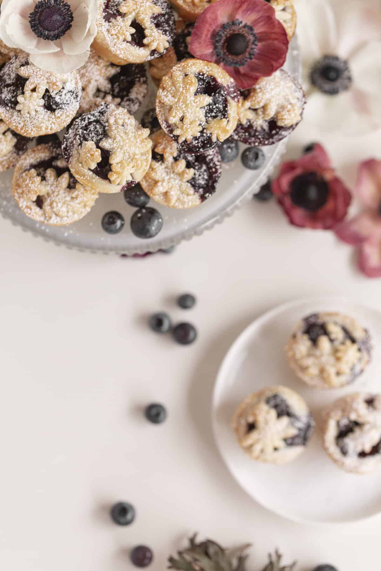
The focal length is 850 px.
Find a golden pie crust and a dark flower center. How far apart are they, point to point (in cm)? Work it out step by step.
Golden pie crust: pixel (120, 149), depth ≈ 42.7 cm
Dark flower center: pixel (236, 43), depth ≈ 42.8 cm
Gap in the image plane ≈ 7.9 cm
Depth gap = 42.8 - 42.7 = 0.1 cm
Straight-line distance = sqrt(gap in the image plane^2 + depth gap^2) = sqrt(7.9^2 + 0.1^2) = 7.9 cm
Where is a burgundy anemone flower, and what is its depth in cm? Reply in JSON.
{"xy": [311, 191], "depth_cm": 58.4}
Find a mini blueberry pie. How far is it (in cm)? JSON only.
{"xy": [197, 105], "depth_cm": 42.6}
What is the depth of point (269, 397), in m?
0.565
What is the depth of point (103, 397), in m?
0.601
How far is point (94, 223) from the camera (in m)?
0.479
